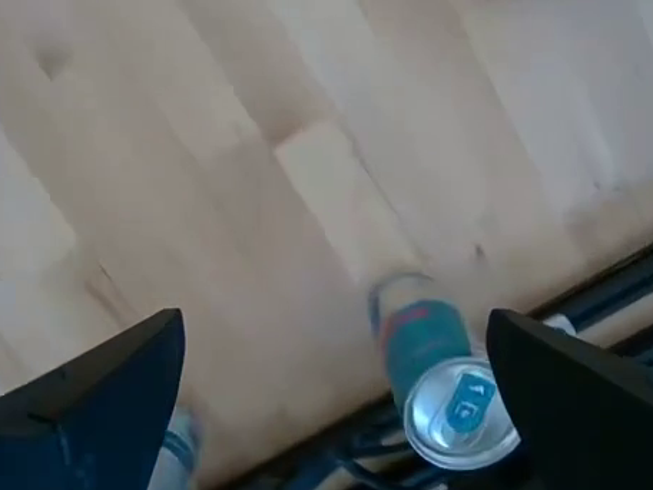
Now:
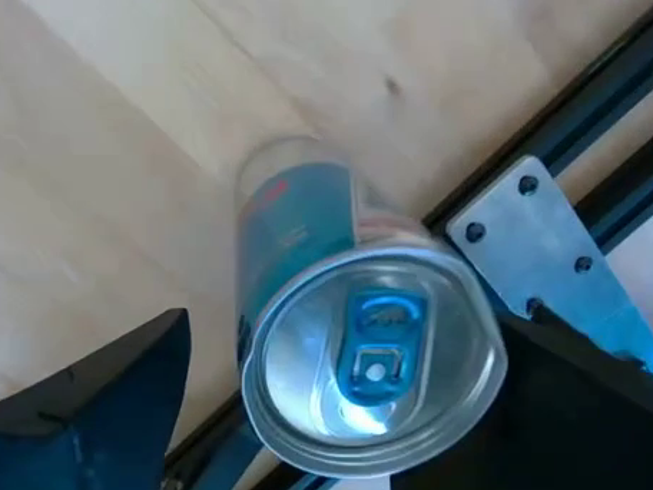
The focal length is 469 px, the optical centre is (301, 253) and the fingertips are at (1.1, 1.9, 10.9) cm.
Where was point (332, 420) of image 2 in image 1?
[444, 438]
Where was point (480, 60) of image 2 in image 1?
[538, 246]
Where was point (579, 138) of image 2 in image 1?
[602, 309]
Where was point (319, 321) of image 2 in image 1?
[440, 388]
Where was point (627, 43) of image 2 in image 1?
[642, 257]
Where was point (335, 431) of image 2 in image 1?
[445, 444]
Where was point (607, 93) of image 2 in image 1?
[624, 285]
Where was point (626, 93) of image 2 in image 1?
[641, 286]
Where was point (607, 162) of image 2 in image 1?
[623, 330]
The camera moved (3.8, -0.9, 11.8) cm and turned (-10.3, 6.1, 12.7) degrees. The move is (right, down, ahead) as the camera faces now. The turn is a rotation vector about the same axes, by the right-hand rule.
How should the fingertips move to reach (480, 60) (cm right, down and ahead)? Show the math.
Match in image 1: (538, 246)
Lens distortion: small
Corrected for the turn = (538, 246) rotated by (10.3, -6.1, -12.7) degrees = (468, 117)
Parallax in y = 117 − 60 = 57 px
Pixels from centre = 117 − 253 = -136 px
Depth = (focal length × move down − pixels from centre × move ahead) ÷ parallax = (469 × (-0.9) − (-136) × 11.8) ÷ 57 = (-422.1 − (-1604.8)) ÷ 57 = 1182.7 ÷ 57 = 20.7 cm
Right of the camera = (x − centre x) × depth ÷ focal length = (480 − 301) × 20.7 ÷ 469 = 7.9 cm
Down from the camera = (y − centre y) × depth ÷ focal length = (60 − 253) × 20.7 ÷ 469 = -8.5 cm
Offset = (right, down, depth) − fingertips = (7.9, -8.5, 20.7) − (1.1, 1.9, 10.9) = (6.8, -10.4, 9.8) cm
Between the fingers? no
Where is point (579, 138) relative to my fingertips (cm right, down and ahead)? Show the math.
Match in image 1: (602, 309)
Lens distortion: small
Corrected for the turn = (602, 309) rotated by (10.3, -6.1, -12.7) degrees = (533, 166)
Parallax in x = 533 − 579 = -46 px
Pixels from centre = 533 − 301 = 232 px
Depth = (focal length × move right − pixels from centre × move ahead) ÷ parallax = (469 × 3.8 − 232 × 11.8) ÷ (-46) = (1782.2 − 2737.6) ÷ (-46) = -955.4 ÷ (-46) = 20.8 cm
Right of the camera = (x − centre x) × depth ÷ focal length = (579 − 301) × 20.8 ÷ 469 = 12.3 cm
Down from the camera = (y − centre y) × depth ÷ focal length = (138 − 253) × 20.8 ÷ 469 = -5.1 cm
Offset = (right, down, depth) − fingertips = (12.3, -5.1, 20.8) − (1.1, 1.9, 10.9) = (11.2, -7.0, 9.9) cm
Between the fingers? no
